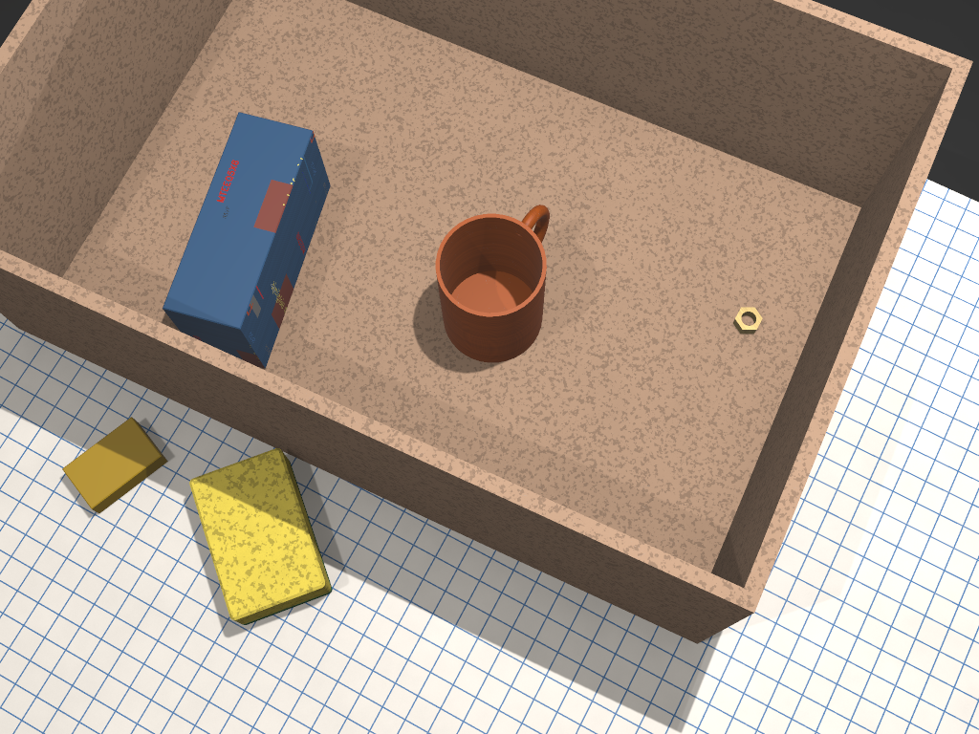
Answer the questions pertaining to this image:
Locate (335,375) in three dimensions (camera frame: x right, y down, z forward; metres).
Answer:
(-0.125, 0.007, 0.971)

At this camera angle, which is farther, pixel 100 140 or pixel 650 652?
pixel 100 140

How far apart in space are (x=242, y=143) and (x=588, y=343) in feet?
1.032

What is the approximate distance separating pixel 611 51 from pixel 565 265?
6.90 inches

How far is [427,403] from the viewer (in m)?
0.962

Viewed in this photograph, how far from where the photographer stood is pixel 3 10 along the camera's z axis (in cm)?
184.3

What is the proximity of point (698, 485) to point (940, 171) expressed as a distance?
1.009 meters

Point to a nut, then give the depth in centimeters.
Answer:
(750, 313), 97.5 centimeters

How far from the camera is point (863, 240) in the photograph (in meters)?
0.879

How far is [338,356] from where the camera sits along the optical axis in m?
0.975

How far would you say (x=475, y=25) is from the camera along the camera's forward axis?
1017 mm

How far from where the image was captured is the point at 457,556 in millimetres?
928

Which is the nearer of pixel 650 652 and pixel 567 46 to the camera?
pixel 650 652

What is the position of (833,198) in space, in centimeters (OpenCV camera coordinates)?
(28.9, -14.2, 101.1)

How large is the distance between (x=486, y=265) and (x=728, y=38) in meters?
0.257

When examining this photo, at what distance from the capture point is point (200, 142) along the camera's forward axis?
40.76 inches

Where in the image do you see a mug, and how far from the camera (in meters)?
(493, 282), 0.989 meters

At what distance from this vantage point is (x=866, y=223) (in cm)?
91.2

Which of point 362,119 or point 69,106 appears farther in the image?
point 362,119
